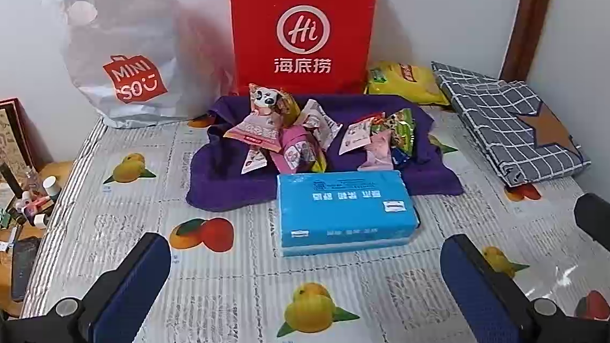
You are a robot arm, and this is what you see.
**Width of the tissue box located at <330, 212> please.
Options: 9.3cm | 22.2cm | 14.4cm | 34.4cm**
9.3cm

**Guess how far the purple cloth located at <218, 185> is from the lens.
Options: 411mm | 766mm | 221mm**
411mm

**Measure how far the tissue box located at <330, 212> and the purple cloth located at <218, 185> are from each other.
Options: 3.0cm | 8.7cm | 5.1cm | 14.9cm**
14.9cm

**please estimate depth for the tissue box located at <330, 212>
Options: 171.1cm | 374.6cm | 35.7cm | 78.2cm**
35.7cm

